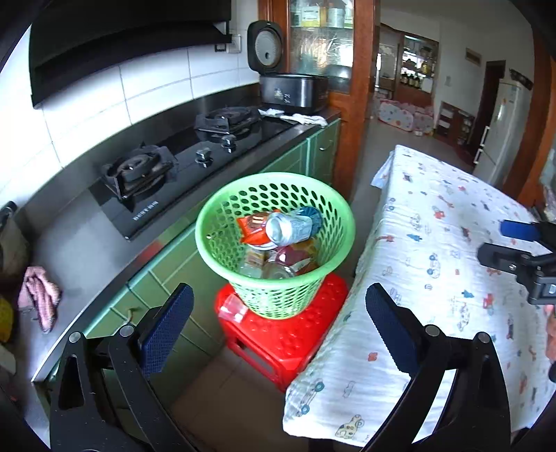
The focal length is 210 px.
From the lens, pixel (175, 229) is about 403 mm away.
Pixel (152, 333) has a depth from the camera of 67 mm.
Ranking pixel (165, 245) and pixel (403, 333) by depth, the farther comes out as pixel (165, 245).
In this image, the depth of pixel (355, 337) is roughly 224 mm.
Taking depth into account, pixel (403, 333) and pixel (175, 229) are 427 mm apart.
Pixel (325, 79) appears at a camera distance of 817 mm.
